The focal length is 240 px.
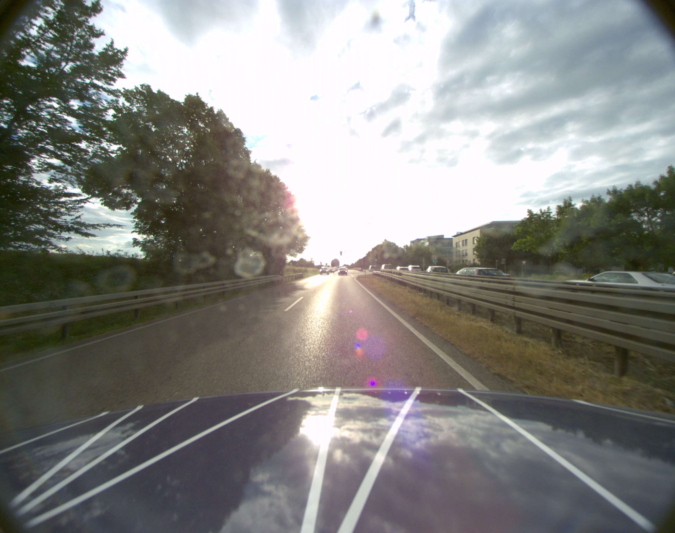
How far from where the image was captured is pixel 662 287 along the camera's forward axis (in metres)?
8.10

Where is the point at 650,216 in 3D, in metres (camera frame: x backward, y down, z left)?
(-21.50, -4.81, -28.26)

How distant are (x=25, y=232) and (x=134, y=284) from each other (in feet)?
13.5

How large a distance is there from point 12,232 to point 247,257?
708 inches

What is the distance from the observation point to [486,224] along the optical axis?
74.8 meters

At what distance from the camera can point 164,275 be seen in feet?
44.6

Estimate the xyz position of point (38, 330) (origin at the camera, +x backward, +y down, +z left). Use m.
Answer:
(-5.10, 1.32, 6.45)

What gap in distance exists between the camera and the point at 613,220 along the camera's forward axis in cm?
2205

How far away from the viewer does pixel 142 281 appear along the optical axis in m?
12.3

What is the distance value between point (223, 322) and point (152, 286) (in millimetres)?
8321

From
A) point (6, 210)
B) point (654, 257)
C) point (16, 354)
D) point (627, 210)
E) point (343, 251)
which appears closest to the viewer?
point (16, 354)

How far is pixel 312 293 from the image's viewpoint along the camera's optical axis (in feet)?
50.0

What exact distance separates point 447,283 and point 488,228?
276 feet

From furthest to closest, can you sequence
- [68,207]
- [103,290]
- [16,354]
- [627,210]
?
[627,210], [103,290], [68,207], [16,354]

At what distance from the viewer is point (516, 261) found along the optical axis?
70.3m

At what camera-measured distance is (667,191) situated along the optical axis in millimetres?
20077

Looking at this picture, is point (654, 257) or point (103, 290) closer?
point (103, 290)

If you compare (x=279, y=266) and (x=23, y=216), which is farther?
(x=279, y=266)

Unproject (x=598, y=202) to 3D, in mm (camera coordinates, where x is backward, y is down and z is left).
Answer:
(-25581, -7202, -27984)

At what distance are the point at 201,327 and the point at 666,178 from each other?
34885mm

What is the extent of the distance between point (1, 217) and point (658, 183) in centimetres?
4107

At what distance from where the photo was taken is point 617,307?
10.3ft

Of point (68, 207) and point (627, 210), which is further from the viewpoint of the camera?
point (627, 210)
